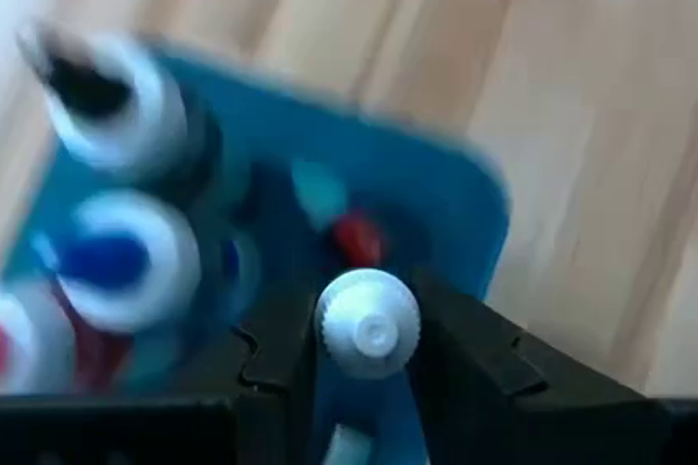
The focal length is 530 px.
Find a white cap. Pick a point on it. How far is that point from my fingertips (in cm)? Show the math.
Where the fingertips would meet: at (371, 292), depth ≈ 11.0 cm
White cap: at (367, 316), depth ≈ 7.9 cm
Ahead = object depth − fingertip depth = 7.9 − 11.0 = -3.1 cm
Right of the fingertips ≈ -0.3 cm
Down from the fingertips ≈ -0.2 cm
Straight-line distance = √(ahead² + right² + down²) = √((-3.1)² + (-0.3)² + (-0.2)²) = 3.1 cm
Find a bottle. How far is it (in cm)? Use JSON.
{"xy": [138, 128], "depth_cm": 12.3}
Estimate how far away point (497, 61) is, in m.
0.213
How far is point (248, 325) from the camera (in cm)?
7.6
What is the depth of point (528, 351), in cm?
7.0
